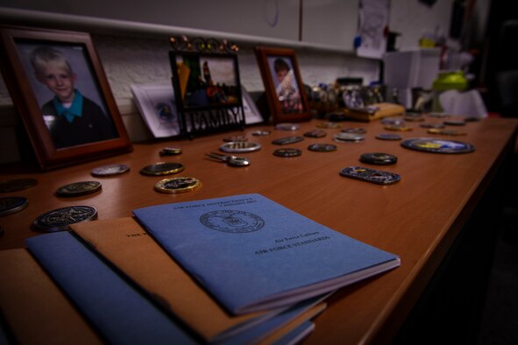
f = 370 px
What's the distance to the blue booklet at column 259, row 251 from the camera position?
Somewhere near 21.1 cm.
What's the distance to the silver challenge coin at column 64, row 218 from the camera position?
Somewhere near 25.5 cm.
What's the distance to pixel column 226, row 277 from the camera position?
Somewhere near 19.0 cm.
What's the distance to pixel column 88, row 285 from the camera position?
Somewhere near 19.3 cm.
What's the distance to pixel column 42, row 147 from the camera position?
Somewhere near 34.4 cm.
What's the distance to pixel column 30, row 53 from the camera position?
Somewhere near 35.3 cm.
